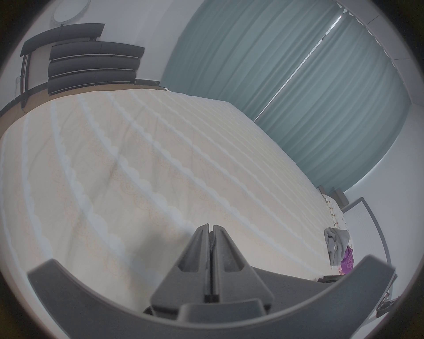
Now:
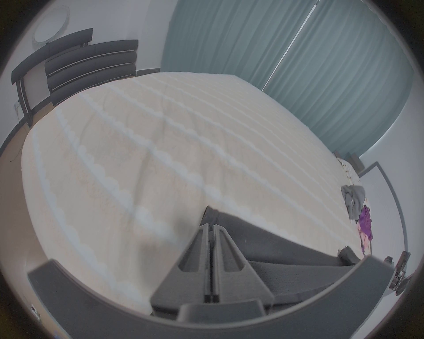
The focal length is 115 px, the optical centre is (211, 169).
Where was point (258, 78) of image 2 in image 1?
[252, 108]
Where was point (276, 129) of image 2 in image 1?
[263, 172]
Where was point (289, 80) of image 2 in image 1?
[282, 113]
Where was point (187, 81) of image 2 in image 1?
[171, 105]
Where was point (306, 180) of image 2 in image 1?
[289, 238]
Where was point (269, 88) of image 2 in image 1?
[262, 119]
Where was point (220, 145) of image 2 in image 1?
[181, 208]
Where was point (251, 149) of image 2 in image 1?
[224, 209]
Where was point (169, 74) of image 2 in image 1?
[155, 94]
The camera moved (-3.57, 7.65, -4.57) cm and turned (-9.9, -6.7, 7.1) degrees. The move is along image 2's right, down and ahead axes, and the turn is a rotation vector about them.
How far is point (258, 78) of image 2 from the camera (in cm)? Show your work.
Match in image 1: (252, 108)
Lens distortion: too large to triangulate
Depth ~ 105.7 cm
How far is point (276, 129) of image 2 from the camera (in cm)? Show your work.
Match in image 1: (263, 172)
Lens distortion: too large to triangulate
Depth ~ 39.3 cm
